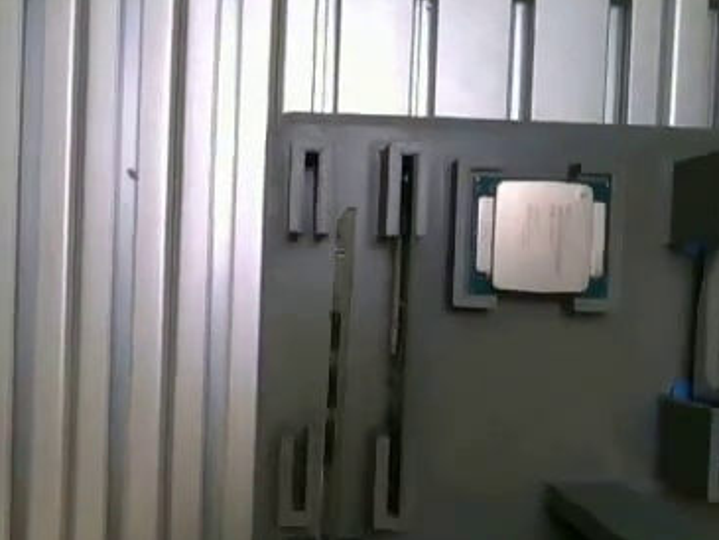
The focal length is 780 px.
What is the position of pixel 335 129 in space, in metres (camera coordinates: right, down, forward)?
(-0.010, -0.055, 0.313)

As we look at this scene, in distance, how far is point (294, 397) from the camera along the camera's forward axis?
30.6 centimetres

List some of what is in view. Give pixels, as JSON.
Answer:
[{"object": "ram", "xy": [345, 357]}]

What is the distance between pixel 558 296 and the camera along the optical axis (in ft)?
1.025

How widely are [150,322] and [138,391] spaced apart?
0.094ft

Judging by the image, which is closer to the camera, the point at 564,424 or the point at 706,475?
the point at 706,475

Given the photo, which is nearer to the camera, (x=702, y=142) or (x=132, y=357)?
(x=132, y=357)

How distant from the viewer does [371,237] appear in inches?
12.23

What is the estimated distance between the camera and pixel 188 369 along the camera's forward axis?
31.1 cm

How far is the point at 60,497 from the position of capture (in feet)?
0.988

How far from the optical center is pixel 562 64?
33.2 cm

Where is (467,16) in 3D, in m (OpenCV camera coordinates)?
(0.043, -0.102, 0.329)

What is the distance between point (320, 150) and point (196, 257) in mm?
67

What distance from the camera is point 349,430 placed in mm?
307

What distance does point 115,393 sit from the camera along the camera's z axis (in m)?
0.308

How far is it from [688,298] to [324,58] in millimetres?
175

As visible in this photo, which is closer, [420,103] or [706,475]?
[706,475]

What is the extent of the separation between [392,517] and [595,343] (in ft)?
0.350
